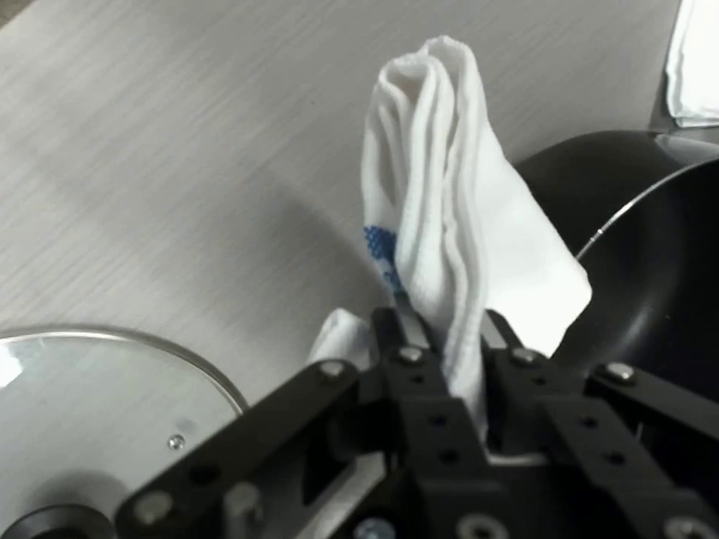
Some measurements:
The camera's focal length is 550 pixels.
the point at (412,41) z distance from camera - 12.1 in
est. distance the point at (507,451) to the point at (43,248) - 9.6 in
camera-to-point at (507,451) distance - 4.8 in
depth at the point at (415,394) - 4.3 in
the point at (27,284) depth estimate - 10.6 in
